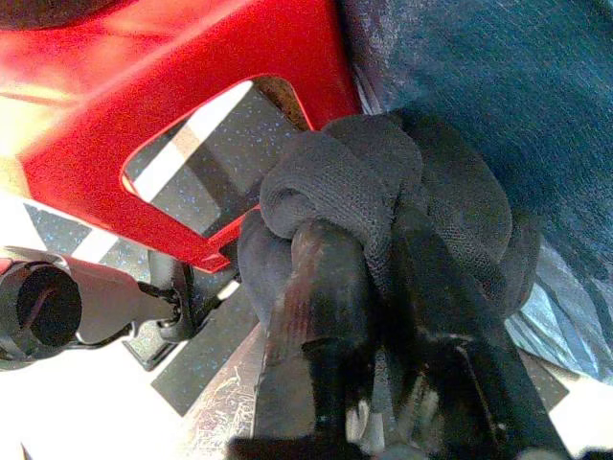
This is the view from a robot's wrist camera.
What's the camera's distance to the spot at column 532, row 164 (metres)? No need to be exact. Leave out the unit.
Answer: 0.18
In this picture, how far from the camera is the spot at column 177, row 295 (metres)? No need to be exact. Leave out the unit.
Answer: 0.65
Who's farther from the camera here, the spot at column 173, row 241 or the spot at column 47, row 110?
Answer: spot at column 173, row 241
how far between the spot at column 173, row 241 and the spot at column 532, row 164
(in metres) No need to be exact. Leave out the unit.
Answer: 0.41
